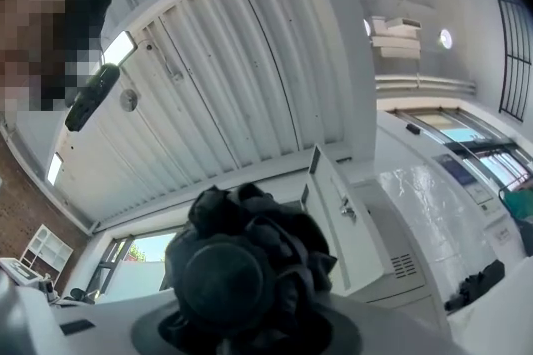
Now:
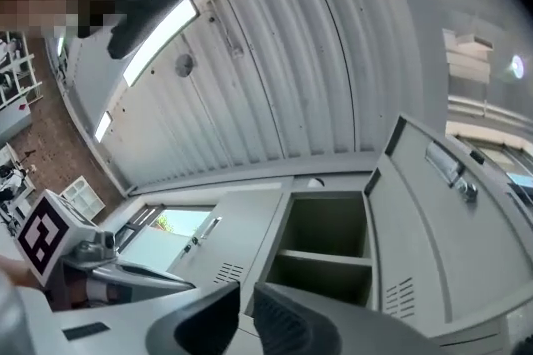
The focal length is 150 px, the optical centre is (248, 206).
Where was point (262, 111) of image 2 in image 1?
[210, 130]
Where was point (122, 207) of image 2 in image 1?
[90, 247]
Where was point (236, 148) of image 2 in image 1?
[192, 167]
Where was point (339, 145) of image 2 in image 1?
[284, 148]
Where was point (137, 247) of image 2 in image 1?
[117, 284]
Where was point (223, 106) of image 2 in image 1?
[172, 130]
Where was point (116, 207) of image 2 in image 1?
[84, 248]
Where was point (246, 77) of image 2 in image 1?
[189, 101]
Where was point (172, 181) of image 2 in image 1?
[135, 210]
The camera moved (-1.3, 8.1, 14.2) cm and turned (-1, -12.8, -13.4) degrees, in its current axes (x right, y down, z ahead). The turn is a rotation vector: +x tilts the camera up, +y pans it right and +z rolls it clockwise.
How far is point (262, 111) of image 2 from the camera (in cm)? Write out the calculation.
In image 1: (210, 130)
Lens distortion: too large to triangulate
Depth ≈ 137.1 cm
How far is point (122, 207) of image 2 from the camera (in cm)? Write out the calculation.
In image 1: (90, 247)
Lens distortion: too large to triangulate
Depth ≈ 342.2 cm
